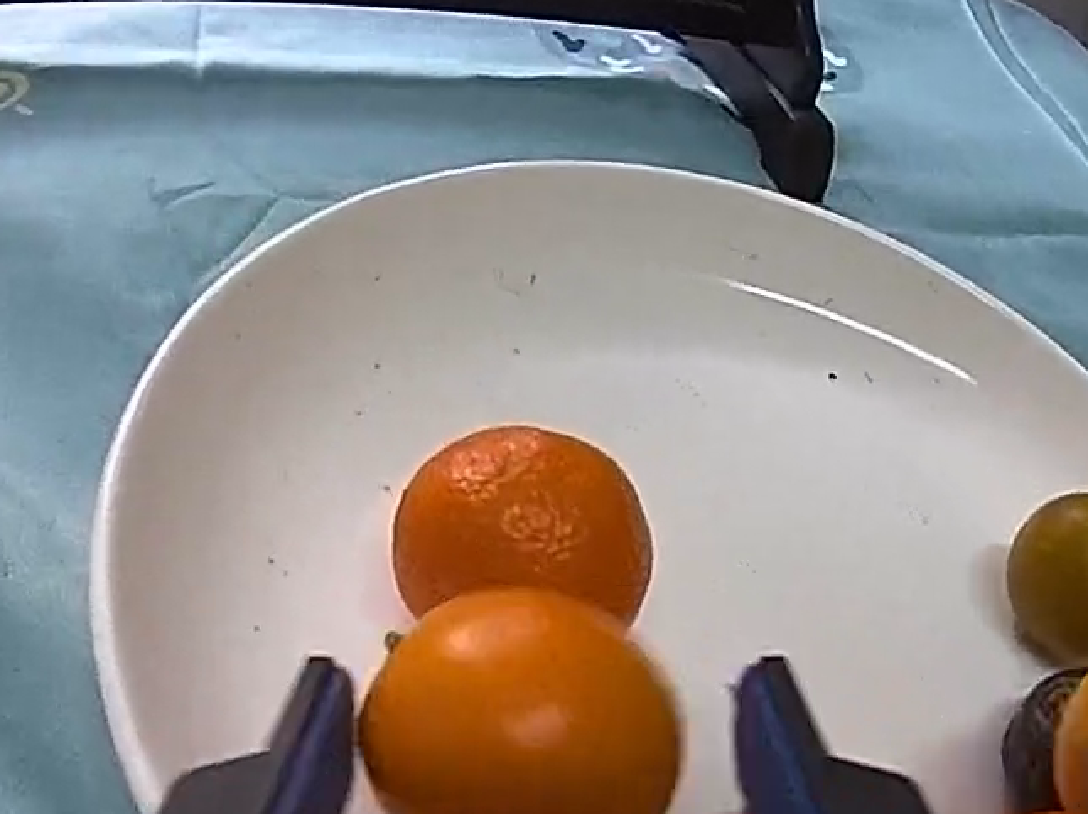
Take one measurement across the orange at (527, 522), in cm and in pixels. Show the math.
Physical size ~ 4.3 cm
Opposite edges: (396, 517), (648, 527)
Size in pixels = sqrt((648 - 396)**2 + (527 - 517)**2) = 252 px
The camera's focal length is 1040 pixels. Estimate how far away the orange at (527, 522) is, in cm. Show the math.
Distance from the camera = focal length * physical size / size in pixels = 1040 * 4.3 / 252 = 17.7 cm
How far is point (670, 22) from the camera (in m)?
0.380
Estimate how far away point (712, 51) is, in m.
0.413
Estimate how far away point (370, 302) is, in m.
0.237
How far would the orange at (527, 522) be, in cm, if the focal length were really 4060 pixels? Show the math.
Distance from the camera = focal length * physical size / size in pixels = 4060 * 4.3 / 252 = 69.3 cm
